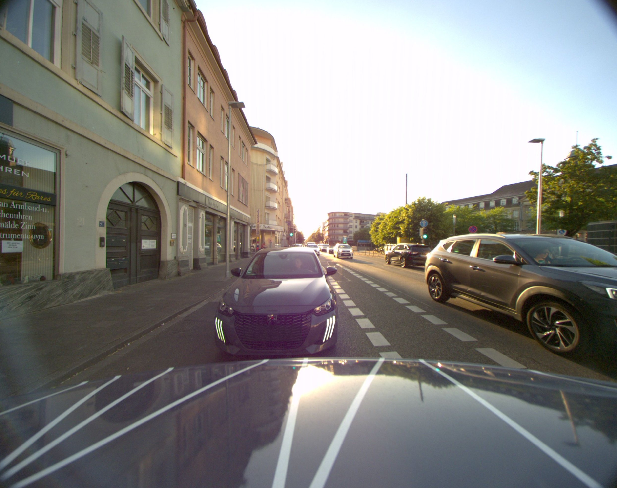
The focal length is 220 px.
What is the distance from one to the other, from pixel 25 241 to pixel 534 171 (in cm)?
2440

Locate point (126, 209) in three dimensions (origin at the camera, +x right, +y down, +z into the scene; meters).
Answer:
(-5.53, -1.06, 6.80)

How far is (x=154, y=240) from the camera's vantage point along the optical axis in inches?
321

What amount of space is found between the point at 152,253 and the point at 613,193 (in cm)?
2356

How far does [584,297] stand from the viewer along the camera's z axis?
2.68 meters

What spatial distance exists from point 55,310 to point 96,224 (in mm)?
2109

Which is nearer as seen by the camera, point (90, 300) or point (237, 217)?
point (90, 300)

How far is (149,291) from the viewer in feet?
23.0

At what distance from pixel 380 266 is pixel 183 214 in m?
12.7

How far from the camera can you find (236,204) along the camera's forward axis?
674 inches

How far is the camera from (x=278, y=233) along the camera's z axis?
43.8 m

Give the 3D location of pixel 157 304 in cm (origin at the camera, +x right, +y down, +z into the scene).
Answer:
(-378, 152, 557)

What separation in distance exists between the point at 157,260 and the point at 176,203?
7.59ft

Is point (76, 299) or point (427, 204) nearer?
point (76, 299)

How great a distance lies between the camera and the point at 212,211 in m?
12.6

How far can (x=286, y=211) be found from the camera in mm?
62825

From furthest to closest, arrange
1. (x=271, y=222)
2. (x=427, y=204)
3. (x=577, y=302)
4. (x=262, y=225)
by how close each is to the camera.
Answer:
(x=271, y=222)
(x=262, y=225)
(x=427, y=204)
(x=577, y=302)

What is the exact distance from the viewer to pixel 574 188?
13.3 meters

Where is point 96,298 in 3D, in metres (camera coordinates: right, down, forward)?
(-5.25, 1.34, 5.50)

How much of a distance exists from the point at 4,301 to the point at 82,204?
94.5 inches

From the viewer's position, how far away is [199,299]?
623cm

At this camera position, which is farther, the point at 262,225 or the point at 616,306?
the point at 262,225

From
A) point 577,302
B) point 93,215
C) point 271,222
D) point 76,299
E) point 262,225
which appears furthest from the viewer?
point 271,222
